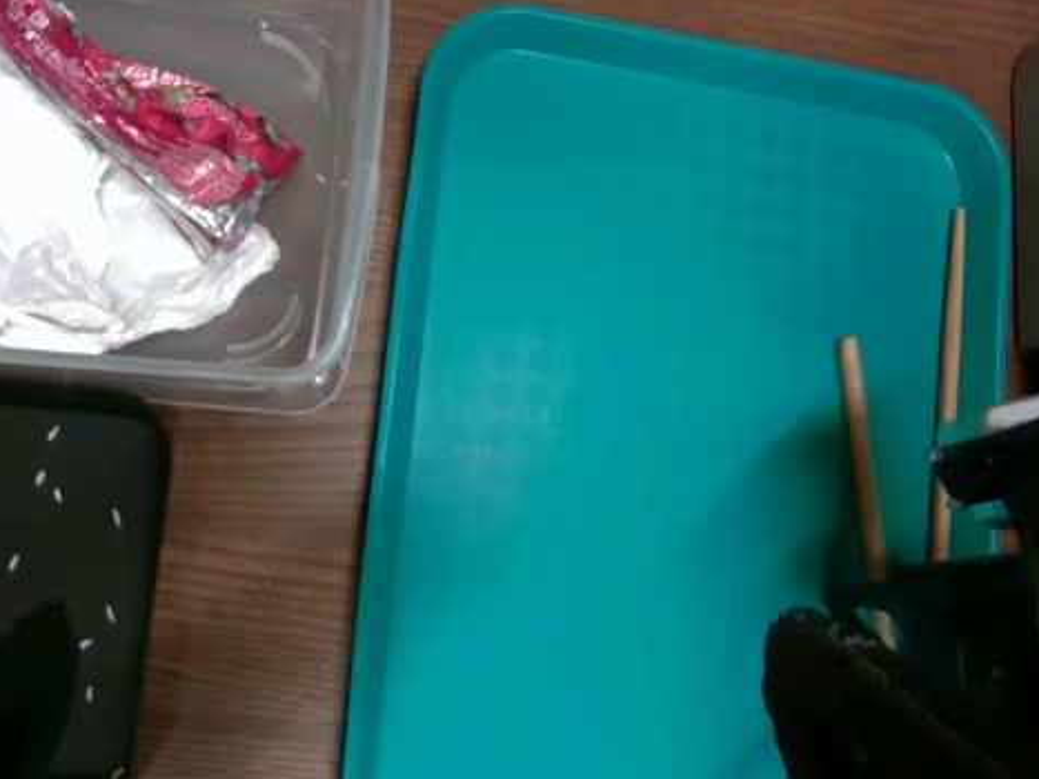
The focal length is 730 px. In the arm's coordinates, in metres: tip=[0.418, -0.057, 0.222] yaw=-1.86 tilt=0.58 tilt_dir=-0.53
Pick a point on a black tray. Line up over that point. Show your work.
Black tray: pixel (45, 490)
Going straight down, the gripper lands at: (340, 512)
Offset right in the image: about -0.122 m
Offset up in the image: about 0.009 m
Image right, in the arm's axes = (cos(yaw), sin(yaw)) = (cos(-1.86), sin(-1.86)) = (-0.285, -0.958)
Image up, in the arm's axes = (-sin(yaw), cos(yaw)) = (0.958, -0.285)
Move = offset right * image right + offset up * image up = -0.122 * (-0.285, -0.958) + 0.009 * (0.958, -0.285) = (0.043, 0.114) m
Target = tip + move = (0.418, -0.057) + (0.043, 0.114) = (0.461, 0.057) m
Distance to move = sqrt(0.043^2 + 0.114^2) = 0.122 m
Lined up already (within 0.02 m)? 0.122 >= 0.02, so no
